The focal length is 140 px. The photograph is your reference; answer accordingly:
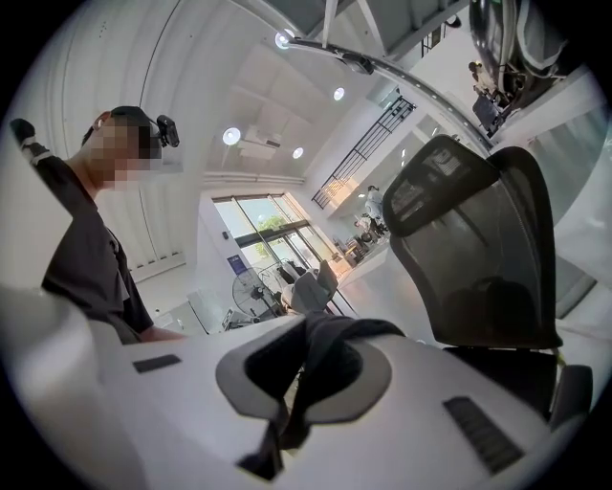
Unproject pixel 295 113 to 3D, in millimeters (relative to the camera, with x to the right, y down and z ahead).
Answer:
(-460, -4409, 3824)

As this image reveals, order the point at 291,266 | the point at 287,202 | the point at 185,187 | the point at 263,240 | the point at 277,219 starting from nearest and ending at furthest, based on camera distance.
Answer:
1. the point at 185,187
2. the point at 291,266
3. the point at 263,240
4. the point at 277,219
5. the point at 287,202

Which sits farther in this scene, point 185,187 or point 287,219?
point 287,219

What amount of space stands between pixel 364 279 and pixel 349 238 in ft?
9.85

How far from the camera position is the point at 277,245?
4.54 m

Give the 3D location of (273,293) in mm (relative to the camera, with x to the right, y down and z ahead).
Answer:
(-781, 1072, 3107)

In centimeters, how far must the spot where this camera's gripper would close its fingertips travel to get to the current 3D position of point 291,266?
359.8

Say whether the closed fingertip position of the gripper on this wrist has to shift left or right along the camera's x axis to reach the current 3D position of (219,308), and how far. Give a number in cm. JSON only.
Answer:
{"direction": "left", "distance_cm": 160.7}

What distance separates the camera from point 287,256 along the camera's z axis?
14.650ft

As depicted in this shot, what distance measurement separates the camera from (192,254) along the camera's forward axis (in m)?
2.29

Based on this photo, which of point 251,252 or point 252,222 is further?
point 252,222

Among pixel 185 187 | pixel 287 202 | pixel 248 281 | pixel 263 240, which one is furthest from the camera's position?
pixel 287 202

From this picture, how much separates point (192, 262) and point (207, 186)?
272.9 centimetres

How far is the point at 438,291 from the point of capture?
1.290 ft

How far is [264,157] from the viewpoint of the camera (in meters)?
4.63

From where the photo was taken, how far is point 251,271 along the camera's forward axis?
10.433 ft

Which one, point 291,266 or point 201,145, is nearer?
point 201,145

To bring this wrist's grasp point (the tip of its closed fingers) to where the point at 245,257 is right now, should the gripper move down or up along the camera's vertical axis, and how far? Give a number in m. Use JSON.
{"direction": "down", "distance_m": 0.242}

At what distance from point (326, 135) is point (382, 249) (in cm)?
518.4

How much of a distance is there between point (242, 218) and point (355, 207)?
187.55 inches

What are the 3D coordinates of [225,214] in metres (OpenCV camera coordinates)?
(-2.508, -0.922, 3.942)

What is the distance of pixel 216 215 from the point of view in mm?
3498

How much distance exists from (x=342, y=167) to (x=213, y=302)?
20.856 feet

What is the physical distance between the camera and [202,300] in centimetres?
208.5

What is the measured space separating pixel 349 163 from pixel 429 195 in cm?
622.3

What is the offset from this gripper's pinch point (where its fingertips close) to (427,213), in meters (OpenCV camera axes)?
(0.367, -0.149, 0.253)

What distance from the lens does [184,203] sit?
151.8 cm
